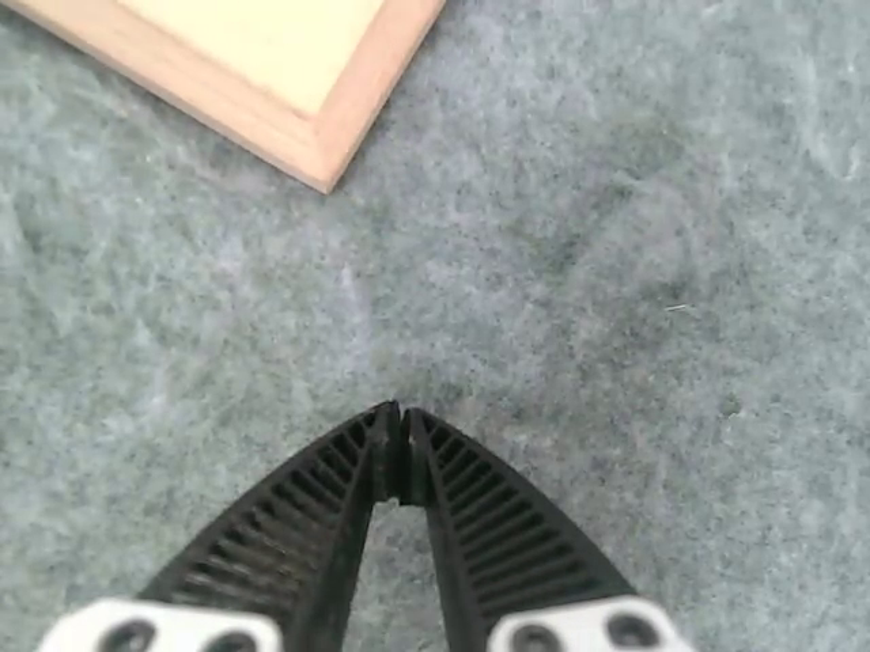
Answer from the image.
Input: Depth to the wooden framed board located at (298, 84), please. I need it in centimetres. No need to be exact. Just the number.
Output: 13
